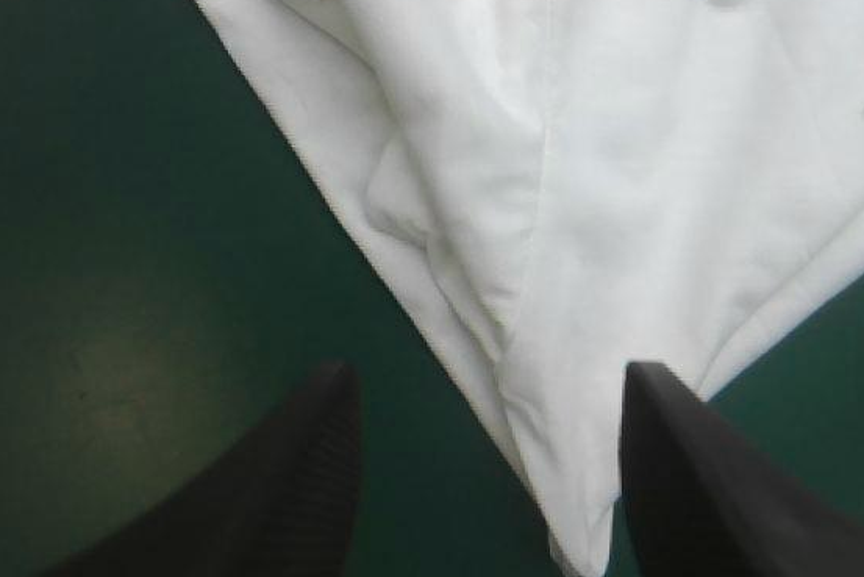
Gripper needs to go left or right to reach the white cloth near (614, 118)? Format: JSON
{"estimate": "right"}
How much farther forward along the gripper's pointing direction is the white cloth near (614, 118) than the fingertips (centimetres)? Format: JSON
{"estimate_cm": 14.7}
